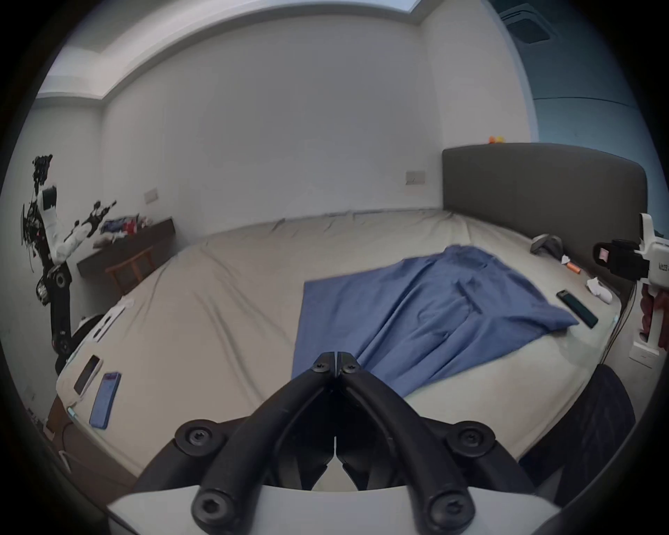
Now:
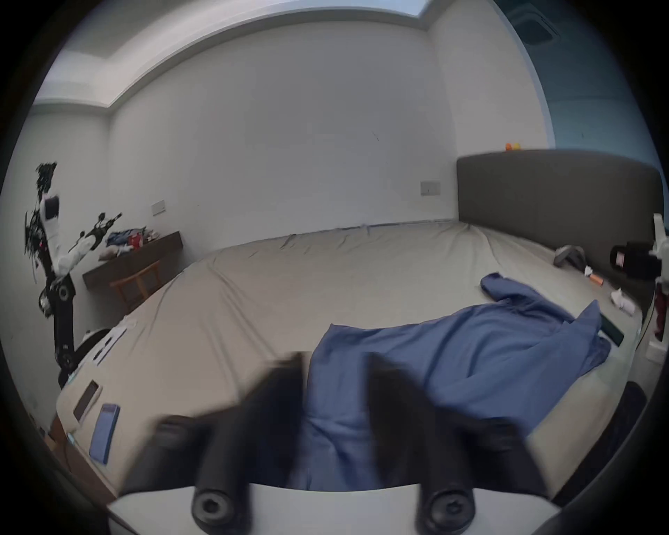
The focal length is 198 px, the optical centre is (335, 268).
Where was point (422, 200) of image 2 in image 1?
[406, 188]
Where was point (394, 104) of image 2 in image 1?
[383, 97]
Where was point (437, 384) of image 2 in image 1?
[405, 339]
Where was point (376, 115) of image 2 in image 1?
[365, 106]
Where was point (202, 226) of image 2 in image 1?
[194, 212]
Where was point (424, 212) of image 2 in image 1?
[408, 200]
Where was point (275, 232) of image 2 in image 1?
[265, 217]
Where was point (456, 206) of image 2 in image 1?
[441, 195]
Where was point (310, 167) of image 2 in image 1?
[300, 155]
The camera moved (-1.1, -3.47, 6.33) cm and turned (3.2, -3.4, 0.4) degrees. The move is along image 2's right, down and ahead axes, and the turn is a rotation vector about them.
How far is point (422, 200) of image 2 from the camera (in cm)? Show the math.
In image 1: (406, 188)
Lens distortion: too large to triangulate
Estimated depth: about 133.7 cm
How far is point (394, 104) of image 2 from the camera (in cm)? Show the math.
In image 1: (383, 97)
Lens distortion: too large to triangulate
Estimated depth: about 106.0 cm
